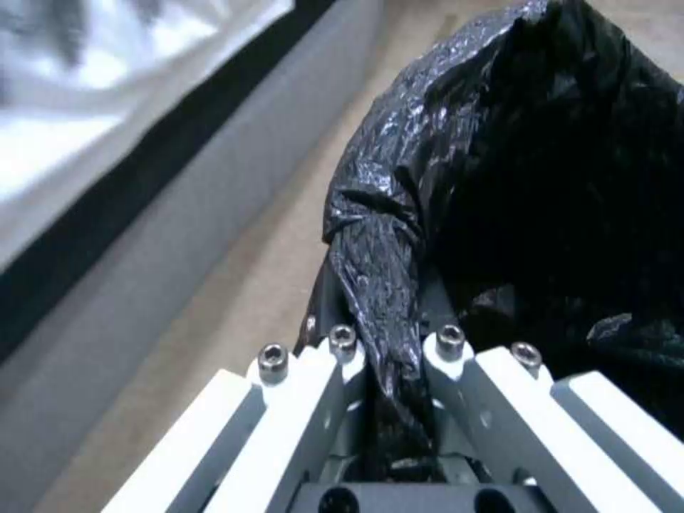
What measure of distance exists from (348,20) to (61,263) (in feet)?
2.235

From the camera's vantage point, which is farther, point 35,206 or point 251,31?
point 251,31

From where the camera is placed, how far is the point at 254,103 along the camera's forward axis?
589 mm

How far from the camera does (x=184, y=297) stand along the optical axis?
22.63 inches

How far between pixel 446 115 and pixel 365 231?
5.0 cm

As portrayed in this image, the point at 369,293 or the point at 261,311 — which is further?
the point at 261,311

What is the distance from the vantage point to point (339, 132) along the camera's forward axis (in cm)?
83.8

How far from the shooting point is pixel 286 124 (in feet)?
2.233

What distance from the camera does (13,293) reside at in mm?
334

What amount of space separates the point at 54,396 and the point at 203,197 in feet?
0.877

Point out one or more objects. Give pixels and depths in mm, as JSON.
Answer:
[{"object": "liner", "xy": [382, 285], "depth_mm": 109}]

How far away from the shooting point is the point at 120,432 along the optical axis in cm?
47.5

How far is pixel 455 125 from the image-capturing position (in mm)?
136

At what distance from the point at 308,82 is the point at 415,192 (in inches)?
25.24

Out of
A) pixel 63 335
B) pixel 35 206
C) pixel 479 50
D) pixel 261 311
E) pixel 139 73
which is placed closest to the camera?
pixel 479 50

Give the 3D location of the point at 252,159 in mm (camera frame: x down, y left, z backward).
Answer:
(-127, 160, -623)

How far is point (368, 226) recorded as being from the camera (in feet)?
0.389

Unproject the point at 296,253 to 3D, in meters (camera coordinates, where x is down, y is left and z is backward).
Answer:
(-0.002, 0.084, -0.639)
